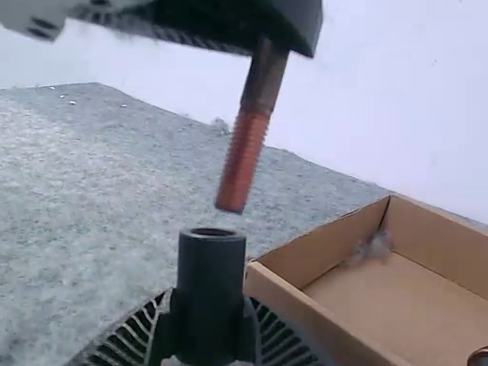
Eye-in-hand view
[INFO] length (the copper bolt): 3.9 cm
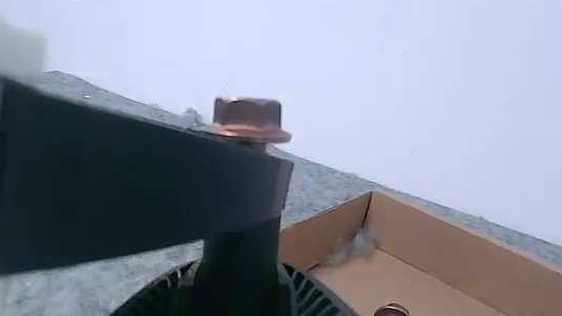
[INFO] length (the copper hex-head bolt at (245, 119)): 1.6 cm
